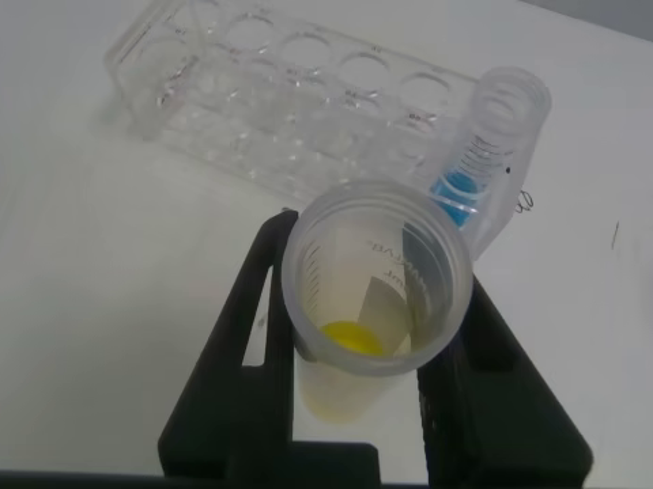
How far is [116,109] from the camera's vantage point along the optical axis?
1.048 ft

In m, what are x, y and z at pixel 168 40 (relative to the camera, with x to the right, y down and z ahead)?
(-0.126, -0.162, 0.347)

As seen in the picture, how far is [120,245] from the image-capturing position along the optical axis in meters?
0.277

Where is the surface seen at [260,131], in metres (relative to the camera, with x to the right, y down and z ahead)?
(-0.046, -0.079, 0.309)

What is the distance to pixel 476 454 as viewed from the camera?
0.214ft

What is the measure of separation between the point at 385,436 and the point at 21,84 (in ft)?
1.174

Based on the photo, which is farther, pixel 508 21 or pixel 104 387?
pixel 508 21

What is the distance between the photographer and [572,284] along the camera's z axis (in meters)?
0.278

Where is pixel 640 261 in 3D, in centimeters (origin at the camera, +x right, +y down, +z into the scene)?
(20.1, 1.1, 28.6)

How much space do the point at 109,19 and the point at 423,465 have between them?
39.6 centimetres

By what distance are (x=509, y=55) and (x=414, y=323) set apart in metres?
0.325

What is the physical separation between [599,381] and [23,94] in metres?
0.434

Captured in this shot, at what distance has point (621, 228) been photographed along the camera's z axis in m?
0.295

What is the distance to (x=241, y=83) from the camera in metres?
0.319

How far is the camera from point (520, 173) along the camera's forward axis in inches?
12.16

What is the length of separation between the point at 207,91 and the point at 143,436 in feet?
0.764

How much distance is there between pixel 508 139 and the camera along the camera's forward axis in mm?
182

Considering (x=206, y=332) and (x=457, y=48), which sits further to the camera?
(x=457, y=48)

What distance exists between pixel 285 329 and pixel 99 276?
0.226m

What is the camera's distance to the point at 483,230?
29.1 cm

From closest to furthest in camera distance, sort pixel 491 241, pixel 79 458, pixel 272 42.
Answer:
pixel 79 458 → pixel 491 241 → pixel 272 42

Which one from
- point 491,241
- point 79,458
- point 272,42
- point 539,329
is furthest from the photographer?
point 272,42

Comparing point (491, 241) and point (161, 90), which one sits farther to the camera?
point (161, 90)
